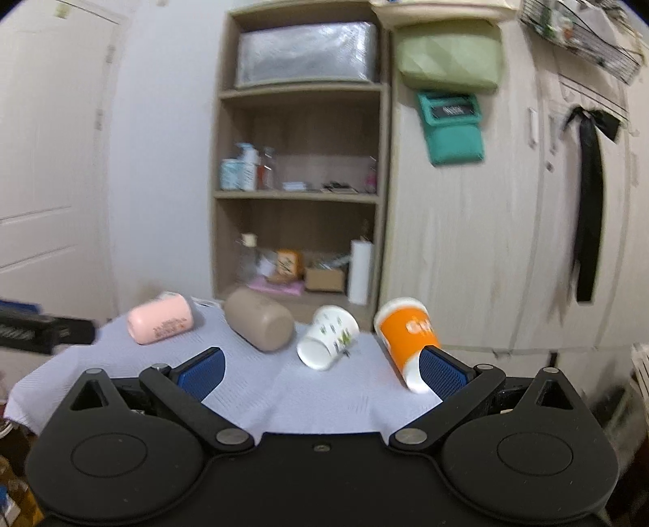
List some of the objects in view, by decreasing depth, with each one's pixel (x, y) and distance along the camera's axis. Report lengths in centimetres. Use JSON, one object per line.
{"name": "brown cardboard box", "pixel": [316, 279], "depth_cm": 93.5}
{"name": "white paper roll", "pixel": [362, 251], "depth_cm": 83.7}
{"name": "silver box", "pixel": [347, 51], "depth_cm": 62.0}
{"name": "teal pouch", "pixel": [450, 123], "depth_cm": 55.2}
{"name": "green bag", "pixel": [462, 56], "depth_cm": 44.8}
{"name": "pink cup", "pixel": [156, 320], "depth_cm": 42.1}
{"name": "white paper cup", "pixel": [333, 329], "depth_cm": 42.0}
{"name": "orange and white cup", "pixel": [403, 324], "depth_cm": 41.5}

